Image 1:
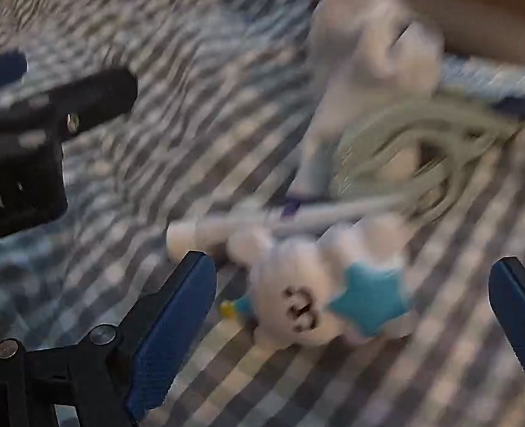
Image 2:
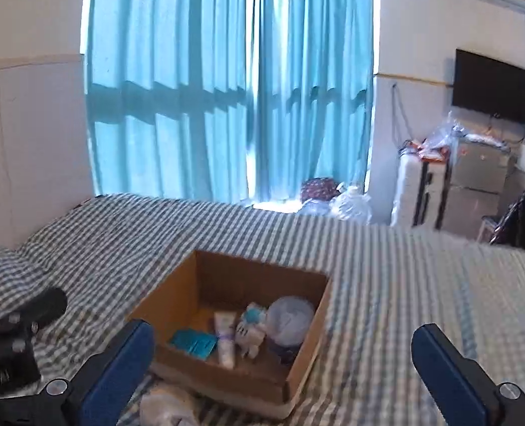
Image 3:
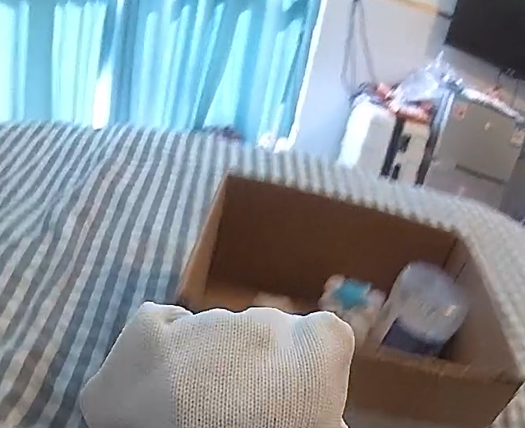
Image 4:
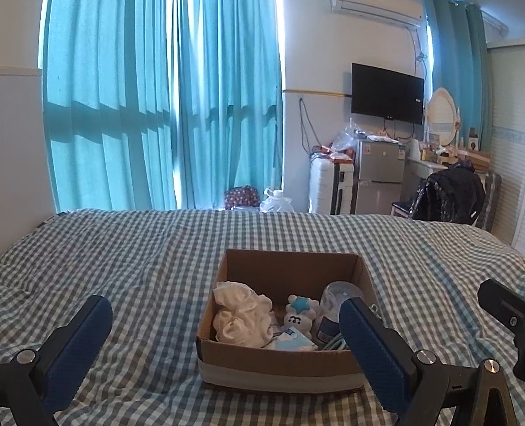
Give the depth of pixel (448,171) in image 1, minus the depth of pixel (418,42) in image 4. -68.3 in.
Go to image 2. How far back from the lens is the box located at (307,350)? 12.7 in.
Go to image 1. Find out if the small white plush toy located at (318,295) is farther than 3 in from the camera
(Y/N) Y.
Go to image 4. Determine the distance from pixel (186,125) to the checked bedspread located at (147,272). 78.7 in.
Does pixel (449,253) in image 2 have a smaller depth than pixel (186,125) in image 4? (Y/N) Y.
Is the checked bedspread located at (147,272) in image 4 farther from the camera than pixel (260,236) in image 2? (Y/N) N.
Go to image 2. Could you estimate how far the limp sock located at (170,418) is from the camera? 9.9 in.
